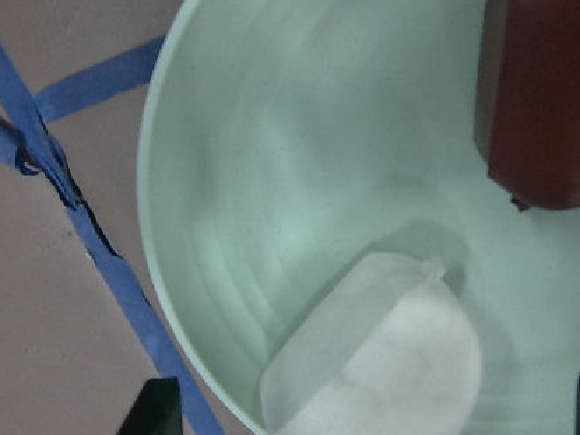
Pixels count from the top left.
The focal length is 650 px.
The pale green plate at (306,143) sideways from the fingers: how far?
Answer:
About 0.7 in to the left, I think.
Up or down, and how much, to bring the fingers in line with the pale green plate at (306,143) in the wrist camera picture?
Answer:
Estimate: 2.4 in up.
